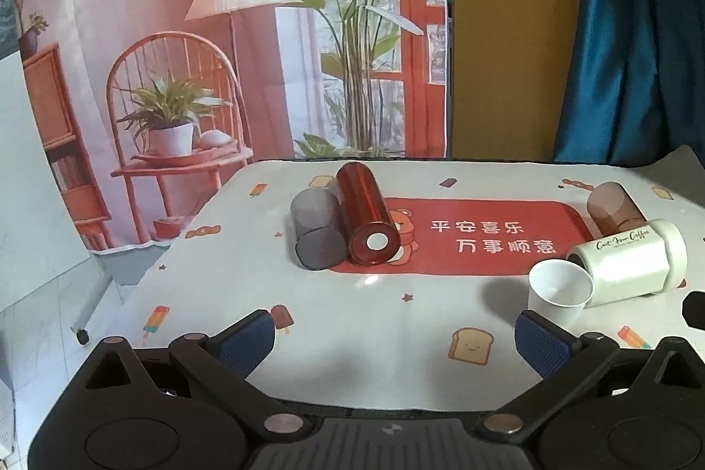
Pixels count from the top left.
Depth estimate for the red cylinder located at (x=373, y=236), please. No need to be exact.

Around 44 cm

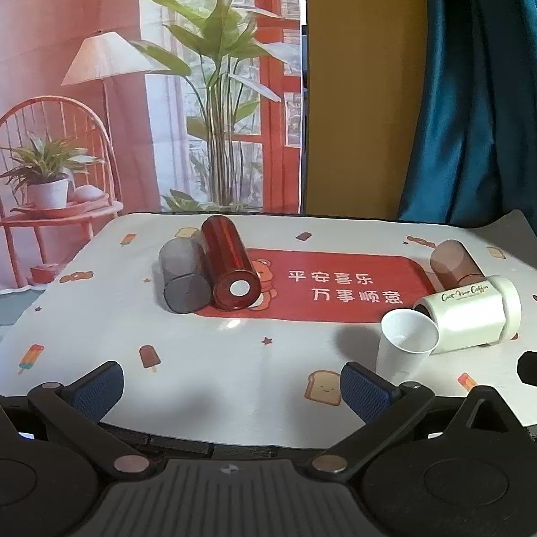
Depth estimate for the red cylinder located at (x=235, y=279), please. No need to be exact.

Around 42 cm

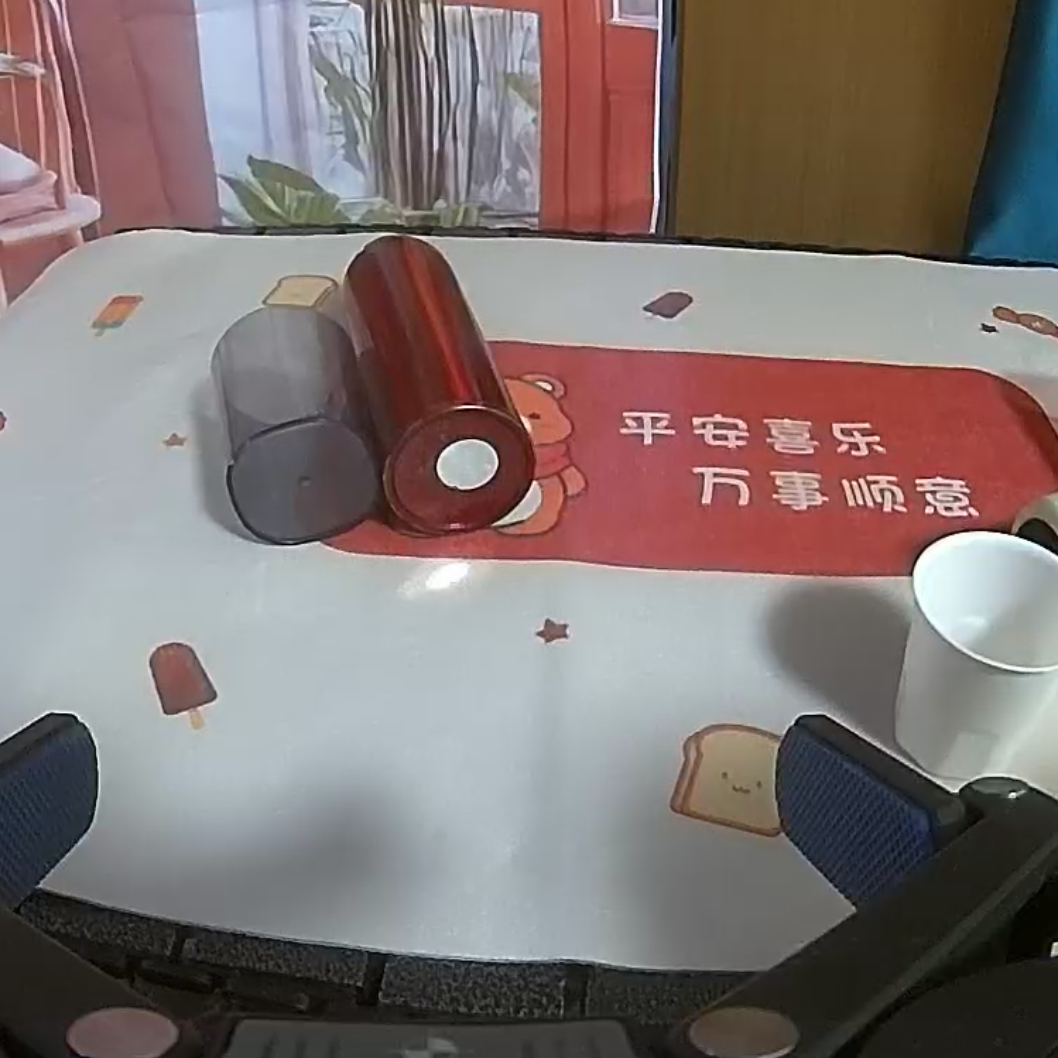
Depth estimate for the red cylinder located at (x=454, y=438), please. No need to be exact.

Around 42 cm

